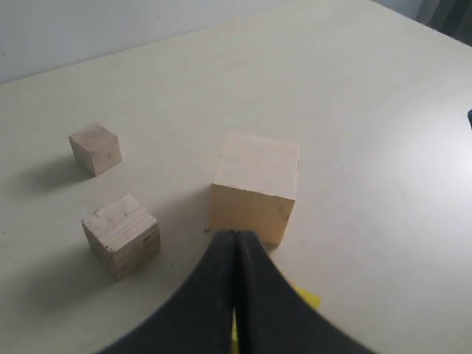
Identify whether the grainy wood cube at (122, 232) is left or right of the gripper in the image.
left
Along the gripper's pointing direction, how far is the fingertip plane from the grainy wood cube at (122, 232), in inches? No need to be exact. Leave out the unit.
7
